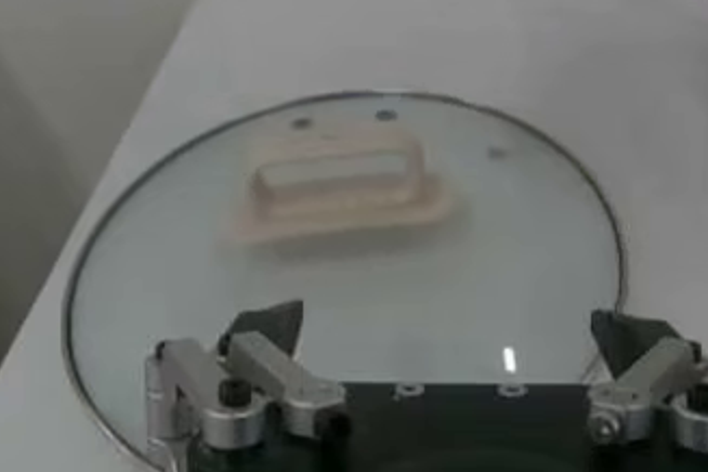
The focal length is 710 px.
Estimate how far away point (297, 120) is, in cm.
46.4
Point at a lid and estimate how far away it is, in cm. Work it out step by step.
Position in the image: (390, 206)
Edges: (65, 304), (612, 210)
Apparent size = √((612 - 65)² + (304 - 210)²) = 555 px
Real size ≈ 28.7 cm
Depth = focal length · real size / apparent size = 710 · 28.7 / 555 = 36.7 cm
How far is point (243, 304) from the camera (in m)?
0.348
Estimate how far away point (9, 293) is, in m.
0.883
